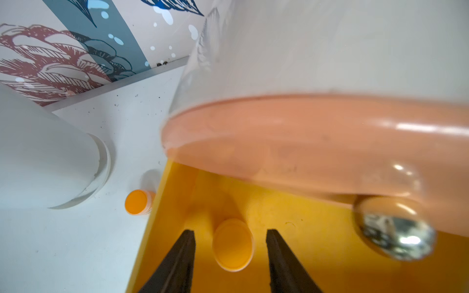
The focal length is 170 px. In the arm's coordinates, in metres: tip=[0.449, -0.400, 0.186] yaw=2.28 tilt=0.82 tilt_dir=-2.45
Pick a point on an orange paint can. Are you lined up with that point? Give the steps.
Orange paint can: pixel (232, 245)
Going straight down, the gripper lands at: (230, 217)
Error right in the picture ≈ 0.001 m
Error up in the picture ≈ -0.011 m
Picture right, in the arm's axes = (cos(yaw), sin(yaw)) = (cos(2.28), sin(2.28)) = (-0.651, 0.759)
Picture up, in the arm's axes = (-sin(yaw), cos(yaw)) = (-0.759, -0.651)
Move = error right · picture right + error up · picture up = 0.001 · (-0.651, 0.759) + (-0.011) · (-0.759, -0.651) = (0.008, 0.008) m
New position = tip + move = (0.449, -0.400) + (0.008, 0.008) = (0.457, -0.392) m
Length of the move = √(0.008² + 0.008²) = 0.011 m
Lined up (within 0.02 m)? 0.011 < 0.02, so yes
